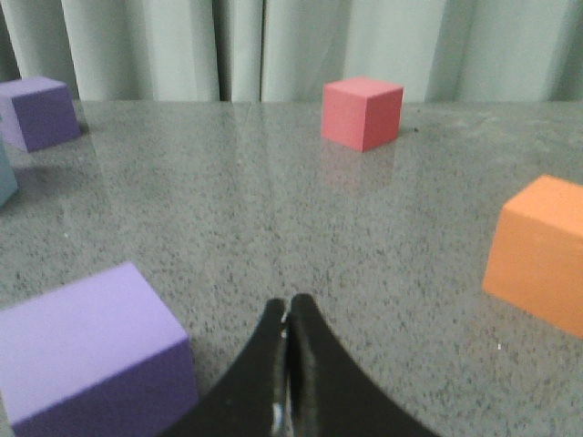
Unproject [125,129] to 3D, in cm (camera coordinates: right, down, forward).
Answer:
(-19.1, -9.2, 52.7)

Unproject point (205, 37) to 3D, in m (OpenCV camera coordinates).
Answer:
(-0.108, -0.222, 0.587)

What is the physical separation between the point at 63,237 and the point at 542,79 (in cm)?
62.3

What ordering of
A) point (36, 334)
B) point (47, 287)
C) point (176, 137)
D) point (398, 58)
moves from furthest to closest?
point (398, 58), point (176, 137), point (47, 287), point (36, 334)

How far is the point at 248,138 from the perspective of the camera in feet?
1.66

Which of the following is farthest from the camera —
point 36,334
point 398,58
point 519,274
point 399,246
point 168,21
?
point 398,58

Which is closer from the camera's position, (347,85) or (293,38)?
(347,85)

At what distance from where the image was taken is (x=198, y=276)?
29.6 centimetres

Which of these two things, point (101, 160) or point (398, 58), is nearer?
point (101, 160)

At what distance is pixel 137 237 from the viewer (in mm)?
335

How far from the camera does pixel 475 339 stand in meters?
0.25

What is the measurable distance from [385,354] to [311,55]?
47.5 centimetres

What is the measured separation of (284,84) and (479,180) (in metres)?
0.31

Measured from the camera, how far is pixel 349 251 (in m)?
0.32

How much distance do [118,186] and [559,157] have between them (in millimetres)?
433

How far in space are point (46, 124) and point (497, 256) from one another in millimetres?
445

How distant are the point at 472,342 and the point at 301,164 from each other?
0.25 m

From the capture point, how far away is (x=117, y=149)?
47.6 cm

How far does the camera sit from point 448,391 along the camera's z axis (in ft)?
0.72

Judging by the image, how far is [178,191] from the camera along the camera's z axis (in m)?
0.40

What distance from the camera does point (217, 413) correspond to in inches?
2.64

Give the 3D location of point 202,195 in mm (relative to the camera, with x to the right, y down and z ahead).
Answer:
(-75, -11, 391)

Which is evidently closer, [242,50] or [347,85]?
[347,85]
